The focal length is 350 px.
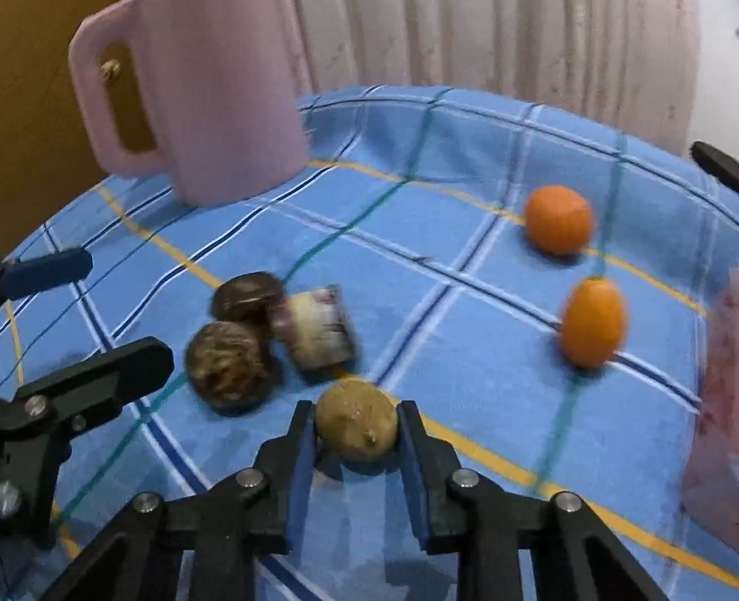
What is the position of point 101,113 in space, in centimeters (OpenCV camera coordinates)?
(-21.2, -15.6, 18.6)

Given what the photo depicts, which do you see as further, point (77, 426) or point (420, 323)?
point (420, 323)

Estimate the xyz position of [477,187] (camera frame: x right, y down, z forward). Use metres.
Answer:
(0.079, -0.083, 0.238)

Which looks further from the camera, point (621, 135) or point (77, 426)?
point (621, 135)

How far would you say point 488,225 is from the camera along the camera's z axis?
0.704 ft

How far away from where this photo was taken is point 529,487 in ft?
0.343

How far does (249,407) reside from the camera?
0.138m

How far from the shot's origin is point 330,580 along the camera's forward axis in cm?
8.8

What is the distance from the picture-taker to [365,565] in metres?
0.091

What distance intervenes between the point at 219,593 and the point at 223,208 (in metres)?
0.279

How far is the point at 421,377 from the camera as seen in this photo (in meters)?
0.143

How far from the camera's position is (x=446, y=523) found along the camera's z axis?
64 mm

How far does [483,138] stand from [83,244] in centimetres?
37.0

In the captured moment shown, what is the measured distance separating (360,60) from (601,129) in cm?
78.5

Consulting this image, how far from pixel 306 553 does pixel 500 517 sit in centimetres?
7.3

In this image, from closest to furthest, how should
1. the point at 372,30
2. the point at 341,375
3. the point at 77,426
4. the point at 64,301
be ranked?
1. the point at 77,426
2. the point at 341,375
3. the point at 64,301
4. the point at 372,30

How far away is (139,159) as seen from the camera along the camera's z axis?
0.774ft

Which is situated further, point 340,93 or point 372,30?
point 372,30

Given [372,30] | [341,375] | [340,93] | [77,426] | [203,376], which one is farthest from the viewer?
[372,30]

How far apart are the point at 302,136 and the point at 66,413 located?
299 mm

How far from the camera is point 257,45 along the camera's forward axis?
207 mm

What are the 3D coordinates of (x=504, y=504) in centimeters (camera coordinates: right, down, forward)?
(3.1, 4.5, 6.4)

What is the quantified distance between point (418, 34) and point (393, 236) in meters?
0.910
